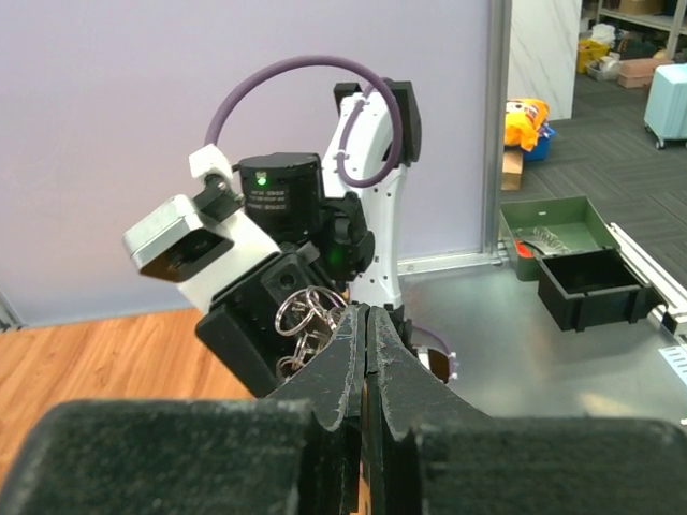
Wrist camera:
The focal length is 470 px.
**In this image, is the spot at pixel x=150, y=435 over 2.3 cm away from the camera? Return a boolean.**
true

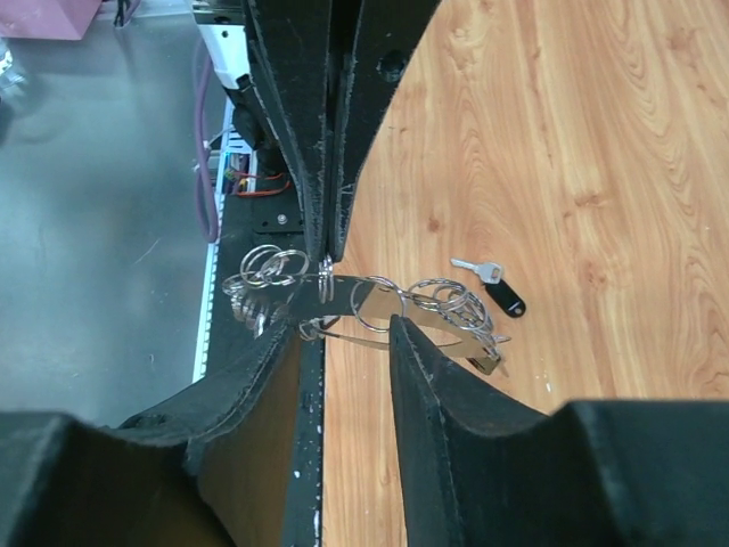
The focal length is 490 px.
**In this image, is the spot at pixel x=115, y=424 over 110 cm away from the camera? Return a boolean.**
false

